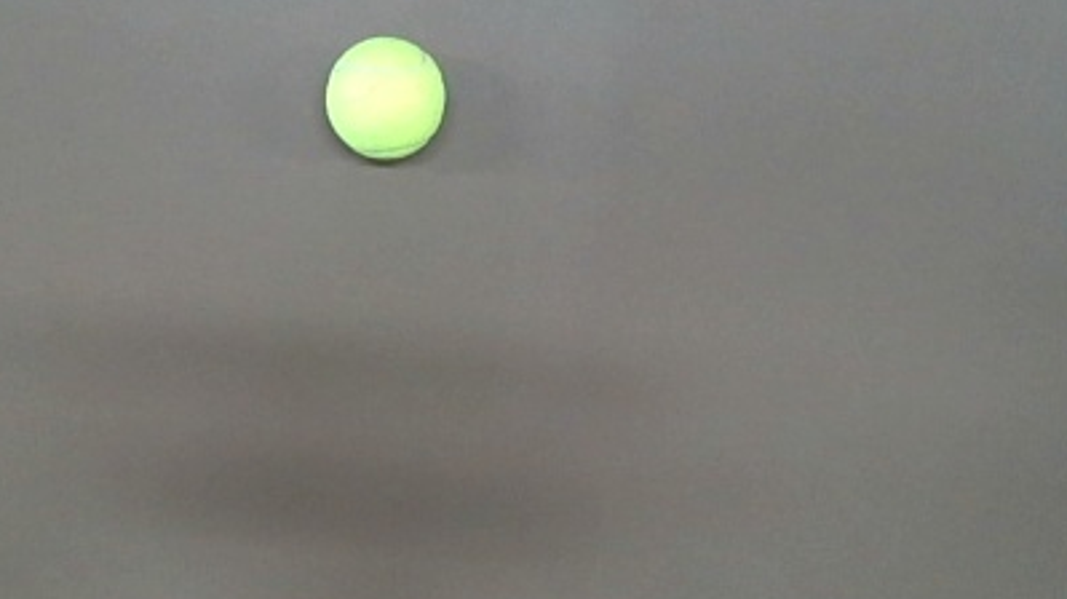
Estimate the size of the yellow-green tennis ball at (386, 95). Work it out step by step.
Actual span ≈ 6.5 cm
Edges: (386, 38), (386, 159)
Span in the image = 159 - 38 = 121 px
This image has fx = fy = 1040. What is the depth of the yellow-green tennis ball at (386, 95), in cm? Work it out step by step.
Distance = focal length * actual span / span in the image = 1040 * 6.5 / 121 = 55.9 cm
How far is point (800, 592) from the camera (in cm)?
66.4
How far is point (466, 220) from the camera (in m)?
0.617
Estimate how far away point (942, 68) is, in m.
0.593
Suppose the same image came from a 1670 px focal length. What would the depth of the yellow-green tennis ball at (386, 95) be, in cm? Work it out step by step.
Distance = focal length * actual span / span in the image = 1670 * 6.5 / 121 = 89.7 cm
